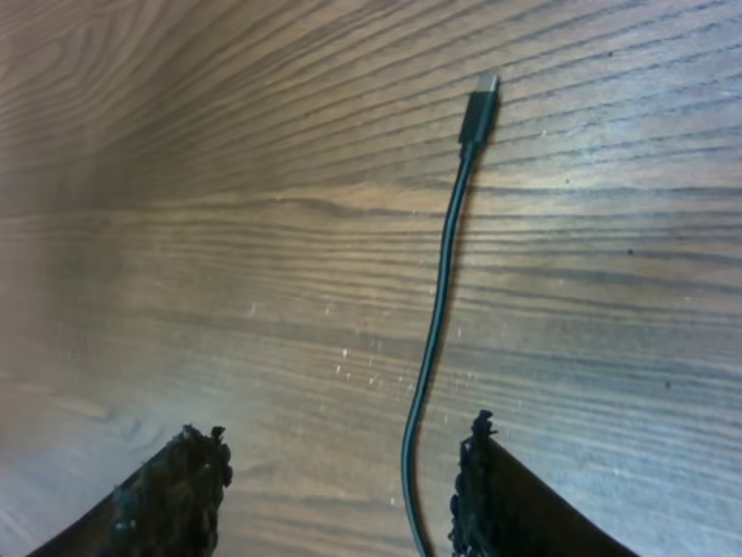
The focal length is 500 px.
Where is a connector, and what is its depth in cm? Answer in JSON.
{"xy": [483, 101], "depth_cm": 19.0}
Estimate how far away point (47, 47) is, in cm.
37.0
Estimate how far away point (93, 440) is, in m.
0.433
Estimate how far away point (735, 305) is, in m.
0.163
